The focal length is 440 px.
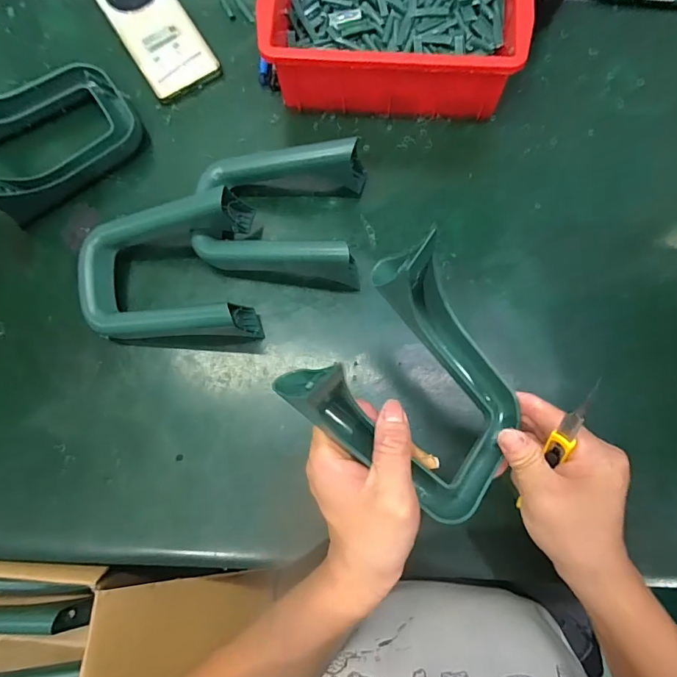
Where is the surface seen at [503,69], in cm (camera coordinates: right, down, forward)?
(15.2, -24.1, 41.2)

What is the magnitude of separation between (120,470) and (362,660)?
26.9 centimetres

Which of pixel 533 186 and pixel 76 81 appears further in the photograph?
pixel 76 81

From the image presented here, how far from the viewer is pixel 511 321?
16.40 inches

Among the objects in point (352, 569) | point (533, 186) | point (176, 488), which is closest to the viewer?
point (352, 569)

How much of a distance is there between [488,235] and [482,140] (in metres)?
0.11

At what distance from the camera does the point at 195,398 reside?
414 millimetres

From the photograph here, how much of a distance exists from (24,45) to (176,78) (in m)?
0.18

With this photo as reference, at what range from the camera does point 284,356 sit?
0.42 m

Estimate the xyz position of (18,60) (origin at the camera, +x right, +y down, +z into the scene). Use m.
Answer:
(-0.353, -0.304, 0.543)

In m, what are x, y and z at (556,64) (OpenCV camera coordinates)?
(0.236, -0.291, 0.484)

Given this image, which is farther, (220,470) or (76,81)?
(76,81)

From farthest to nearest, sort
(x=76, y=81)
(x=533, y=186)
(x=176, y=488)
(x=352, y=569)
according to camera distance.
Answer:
(x=76, y=81) > (x=533, y=186) > (x=176, y=488) > (x=352, y=569)

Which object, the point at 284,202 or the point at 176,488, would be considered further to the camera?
the point at 284,202

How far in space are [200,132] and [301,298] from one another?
21.9cm

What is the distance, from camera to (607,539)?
246mm

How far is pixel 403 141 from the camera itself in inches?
18.68

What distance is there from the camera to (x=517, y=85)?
18.96 inches

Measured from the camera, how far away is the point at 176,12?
52.3 cm

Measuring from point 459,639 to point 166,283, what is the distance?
15.92 inches

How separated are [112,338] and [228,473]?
16.8cm

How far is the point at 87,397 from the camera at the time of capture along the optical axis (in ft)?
1.39

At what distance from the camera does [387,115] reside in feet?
1.58
